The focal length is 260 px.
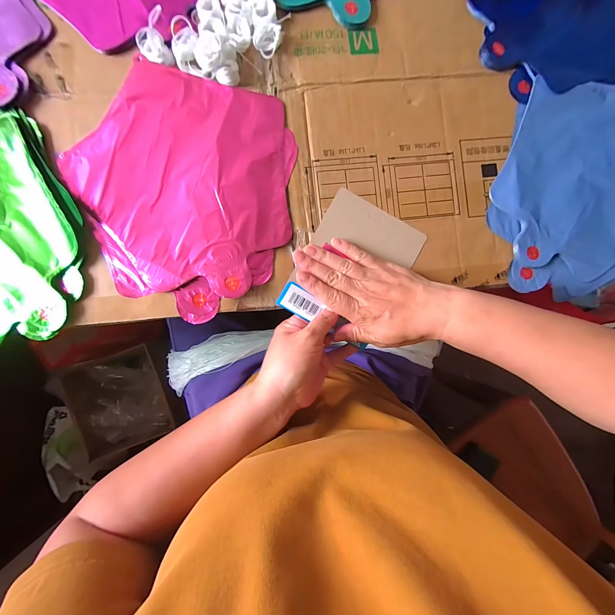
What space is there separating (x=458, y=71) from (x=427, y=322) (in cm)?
30.3

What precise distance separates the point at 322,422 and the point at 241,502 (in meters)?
0.131

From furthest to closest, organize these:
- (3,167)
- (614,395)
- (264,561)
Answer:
(3,167)
(614,395)
(264,561)

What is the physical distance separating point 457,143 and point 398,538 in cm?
37.8

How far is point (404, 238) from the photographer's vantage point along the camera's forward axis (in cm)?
30.2

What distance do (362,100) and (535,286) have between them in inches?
11.55

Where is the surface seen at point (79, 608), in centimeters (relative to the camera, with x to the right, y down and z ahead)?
(-13.7, 18.1, 15.9)

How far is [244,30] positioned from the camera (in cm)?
29.7

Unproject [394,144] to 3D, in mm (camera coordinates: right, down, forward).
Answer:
(100, -187, 304)

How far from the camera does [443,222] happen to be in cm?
30.3

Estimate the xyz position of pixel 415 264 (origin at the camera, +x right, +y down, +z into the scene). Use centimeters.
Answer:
(12.3, -4.9, 30.2)

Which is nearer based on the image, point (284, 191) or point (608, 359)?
point (608, 359)

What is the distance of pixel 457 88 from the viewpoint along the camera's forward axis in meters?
0.309

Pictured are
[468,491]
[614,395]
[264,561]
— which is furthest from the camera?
[614,395]

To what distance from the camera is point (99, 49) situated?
294mm

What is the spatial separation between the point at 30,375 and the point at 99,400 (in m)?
0.179

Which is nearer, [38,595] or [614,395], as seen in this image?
[38,595]

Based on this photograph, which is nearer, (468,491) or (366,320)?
(468,491)

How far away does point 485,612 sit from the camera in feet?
0.411

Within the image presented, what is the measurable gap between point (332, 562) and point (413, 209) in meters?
0.316

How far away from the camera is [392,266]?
28.1cm

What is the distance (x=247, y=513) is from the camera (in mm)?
160

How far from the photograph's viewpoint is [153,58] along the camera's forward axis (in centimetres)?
29.0
